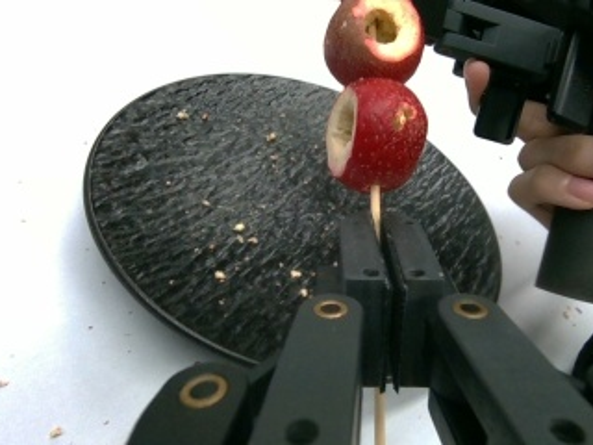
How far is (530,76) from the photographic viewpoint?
5.98 inches

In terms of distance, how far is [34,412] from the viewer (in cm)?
13.2

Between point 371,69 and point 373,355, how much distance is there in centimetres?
6.7

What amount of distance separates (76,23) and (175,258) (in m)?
0.23

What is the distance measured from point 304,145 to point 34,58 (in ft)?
0.56

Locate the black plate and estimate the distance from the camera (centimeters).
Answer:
(173, 212), 18.2 centimeters

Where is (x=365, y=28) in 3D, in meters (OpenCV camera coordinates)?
(0.017, -0.047, 0.096)

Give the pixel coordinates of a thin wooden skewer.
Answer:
(373, 206)

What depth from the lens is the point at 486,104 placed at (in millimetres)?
162

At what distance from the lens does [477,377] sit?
2.11 inches

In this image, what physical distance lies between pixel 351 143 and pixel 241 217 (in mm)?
111

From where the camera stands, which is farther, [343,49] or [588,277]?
[588,277]

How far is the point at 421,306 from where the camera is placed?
0.07 metres

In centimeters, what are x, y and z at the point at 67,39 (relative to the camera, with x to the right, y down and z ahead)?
(-14.8, -11.9, 27.7)

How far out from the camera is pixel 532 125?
0.16 metres

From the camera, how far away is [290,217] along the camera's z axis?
205 millimetres

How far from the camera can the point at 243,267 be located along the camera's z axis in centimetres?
17.4

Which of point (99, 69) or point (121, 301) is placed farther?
point (99, 69)

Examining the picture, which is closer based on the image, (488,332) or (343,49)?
(488,332)
